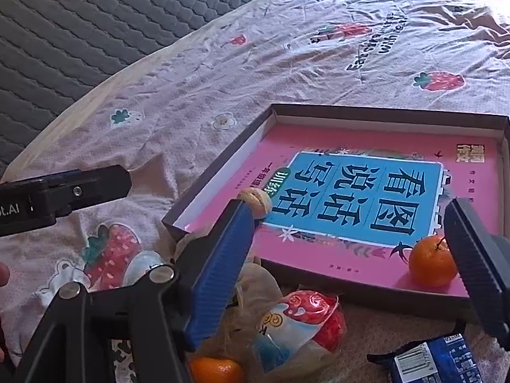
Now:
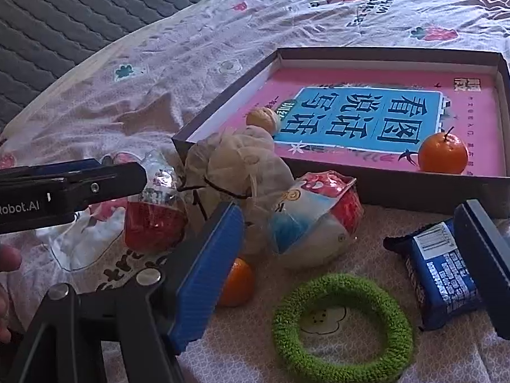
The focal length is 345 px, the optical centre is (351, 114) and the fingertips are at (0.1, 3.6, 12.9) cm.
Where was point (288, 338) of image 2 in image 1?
out of view
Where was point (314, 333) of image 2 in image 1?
out of view
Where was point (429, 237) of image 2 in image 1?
[410, 359]
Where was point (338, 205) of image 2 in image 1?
[319, 333]
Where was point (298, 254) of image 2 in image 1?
[282, 372]
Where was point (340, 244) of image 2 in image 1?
[323, 362]
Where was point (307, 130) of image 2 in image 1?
[299, 211]
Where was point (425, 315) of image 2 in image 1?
out of view
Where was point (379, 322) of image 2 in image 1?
out of view
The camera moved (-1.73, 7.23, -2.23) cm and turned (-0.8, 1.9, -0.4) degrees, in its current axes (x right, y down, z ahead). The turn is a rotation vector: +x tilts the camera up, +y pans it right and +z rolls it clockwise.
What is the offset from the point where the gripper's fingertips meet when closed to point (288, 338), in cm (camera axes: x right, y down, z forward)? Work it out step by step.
In image 1: out of view, so can't triangulate
Depth by eye ≈ 15.5 cm
Right of the camera ≈ -3.4 cm
Down from the camera ≈ 12.0 cm
From the fingertips = (right, down, depth) - fingertips = (-3.4, 12.0, 15.5) - (0.1, 3.6, 12.9) = (-3.5, 8.4, 2.6) cm
Between the fingers? no
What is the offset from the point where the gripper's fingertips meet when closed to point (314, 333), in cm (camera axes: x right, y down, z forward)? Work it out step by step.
In image 1: out of view, so can't triangulate
Depth by eye ≈ 17.4 cm
Right of the camera ≈ -2.2 cm
Down from the camera ≈ 12.9 cm
From the fingertips = (right, down, depth) - fingertips = (-2.2, 12.9, 17.4) - (0.1, 3.6, 12.9) = (-2.3, 9.3, 4.5) cm
Between the fingers? no
